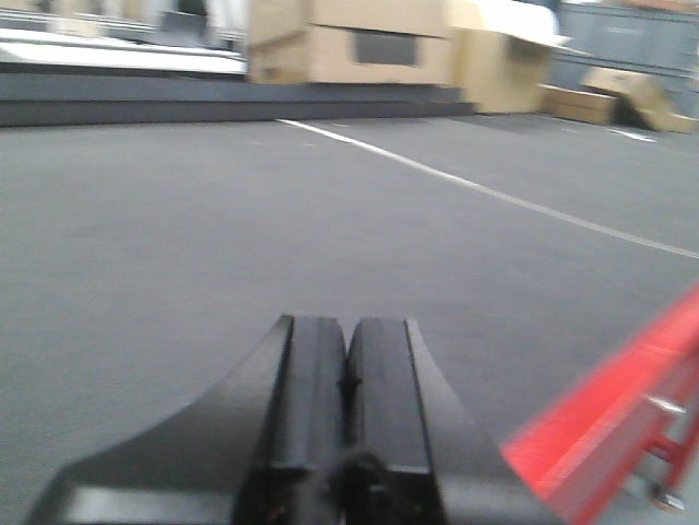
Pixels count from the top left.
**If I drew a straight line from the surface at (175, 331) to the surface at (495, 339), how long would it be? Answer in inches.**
9.9 in.

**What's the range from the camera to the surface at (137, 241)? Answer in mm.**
540 mm.

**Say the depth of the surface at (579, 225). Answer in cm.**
75.6 cm.

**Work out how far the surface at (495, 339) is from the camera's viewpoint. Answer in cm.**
44.2 cm.

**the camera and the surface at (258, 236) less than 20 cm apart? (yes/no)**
No.

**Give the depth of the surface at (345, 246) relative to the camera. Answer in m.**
0.588 m.

